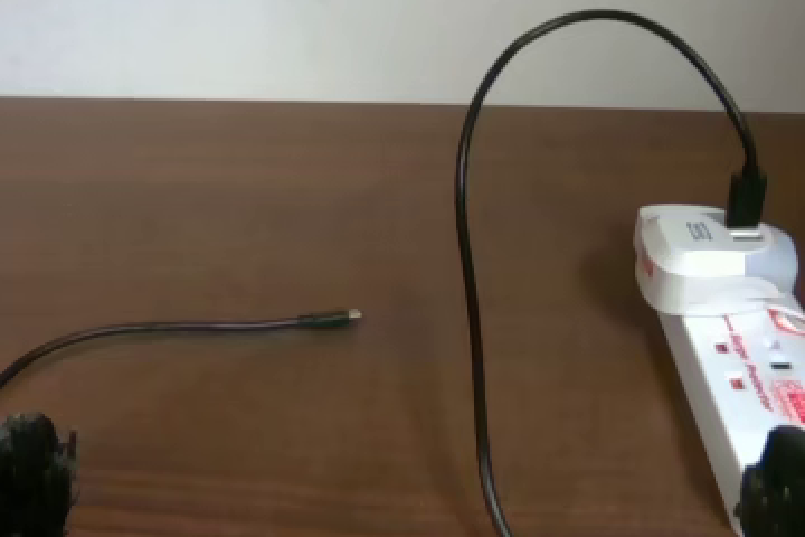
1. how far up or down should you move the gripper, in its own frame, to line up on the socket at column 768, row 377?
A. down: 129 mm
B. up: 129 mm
A
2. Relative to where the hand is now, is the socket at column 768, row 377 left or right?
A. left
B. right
B
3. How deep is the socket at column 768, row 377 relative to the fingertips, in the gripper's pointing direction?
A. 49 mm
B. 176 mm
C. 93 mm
B
